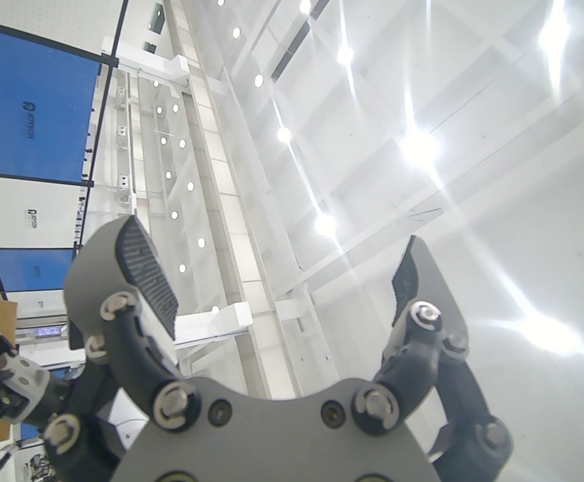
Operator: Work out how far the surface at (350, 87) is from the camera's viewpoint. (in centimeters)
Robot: 403.4
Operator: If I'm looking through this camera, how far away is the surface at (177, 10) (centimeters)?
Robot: 635.9
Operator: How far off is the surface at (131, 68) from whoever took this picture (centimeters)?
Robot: 555.5
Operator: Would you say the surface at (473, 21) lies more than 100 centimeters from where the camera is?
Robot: Yep
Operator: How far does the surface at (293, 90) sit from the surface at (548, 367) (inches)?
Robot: 210.9
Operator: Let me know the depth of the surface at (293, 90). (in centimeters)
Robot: 487.7
